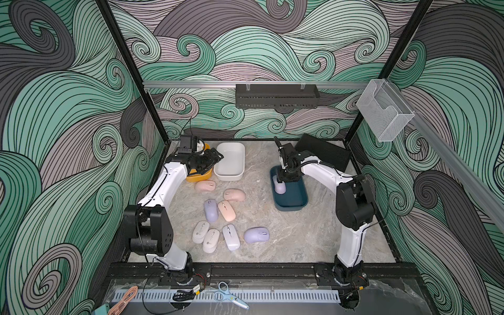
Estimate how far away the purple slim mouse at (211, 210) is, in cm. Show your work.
True span ≈ 10.5 cm
Opposite edges: (211, 199), (211, 222)
Apparent span = 222 - 199 = 23 px
Focal length ≈ 190 px
Depth = focal length · true span / apparent span = 190 · 10.5 / 23 = 86.7 cm
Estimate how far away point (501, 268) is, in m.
0.514
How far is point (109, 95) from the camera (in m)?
0.773
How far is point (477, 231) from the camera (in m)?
0.569
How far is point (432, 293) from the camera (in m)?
0.703
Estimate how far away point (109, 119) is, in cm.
78.3
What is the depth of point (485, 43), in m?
0.550
